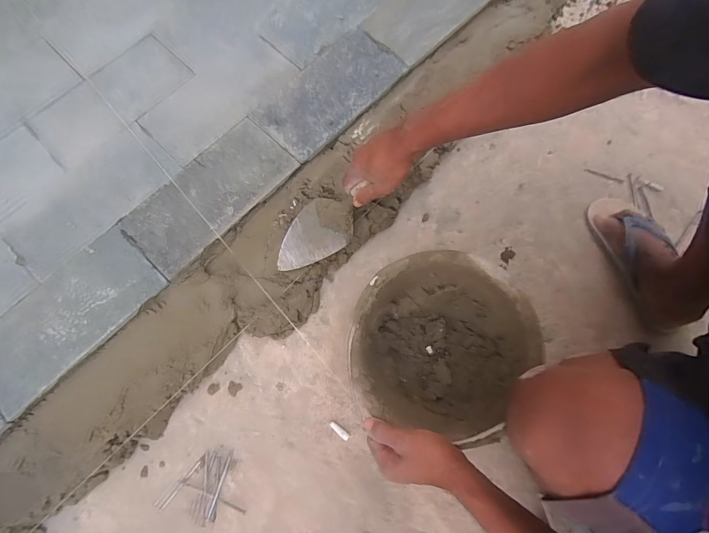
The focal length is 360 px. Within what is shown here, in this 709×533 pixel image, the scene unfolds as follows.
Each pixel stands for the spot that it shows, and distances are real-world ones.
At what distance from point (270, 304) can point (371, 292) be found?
20.1 cm

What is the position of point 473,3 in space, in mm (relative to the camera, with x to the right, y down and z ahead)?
(254, -560, 766)

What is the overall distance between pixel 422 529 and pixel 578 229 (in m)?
0.60

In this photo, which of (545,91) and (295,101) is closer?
(545,91)

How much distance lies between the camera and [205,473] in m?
0.58

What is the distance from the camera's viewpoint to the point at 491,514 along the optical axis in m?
0.37

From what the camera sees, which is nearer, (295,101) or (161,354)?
(161,354)

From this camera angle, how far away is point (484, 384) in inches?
20.61

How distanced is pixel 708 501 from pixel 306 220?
1.754ft

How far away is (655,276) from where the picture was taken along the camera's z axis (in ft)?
2.00

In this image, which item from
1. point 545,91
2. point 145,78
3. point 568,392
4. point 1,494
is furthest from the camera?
point 145,78

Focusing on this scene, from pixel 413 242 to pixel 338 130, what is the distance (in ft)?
0.83

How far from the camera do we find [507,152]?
732 millimetres

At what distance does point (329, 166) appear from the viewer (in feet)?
2.21

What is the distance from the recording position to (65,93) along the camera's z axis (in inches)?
27.73

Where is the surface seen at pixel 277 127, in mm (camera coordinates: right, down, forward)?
(-145, -261, 677)

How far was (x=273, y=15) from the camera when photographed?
2.462 feet

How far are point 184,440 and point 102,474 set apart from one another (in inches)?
4.91

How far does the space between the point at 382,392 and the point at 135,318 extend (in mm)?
422

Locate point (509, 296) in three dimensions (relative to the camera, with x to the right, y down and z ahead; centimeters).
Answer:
(21.3, 4.1, 49.2)

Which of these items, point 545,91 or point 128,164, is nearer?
point 545,91

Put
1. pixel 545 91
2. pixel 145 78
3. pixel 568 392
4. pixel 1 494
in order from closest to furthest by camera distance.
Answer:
pixel 568 392 → pixel 545 91 → pixel 1 494 → pixel 145 78

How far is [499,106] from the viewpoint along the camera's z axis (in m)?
0.40
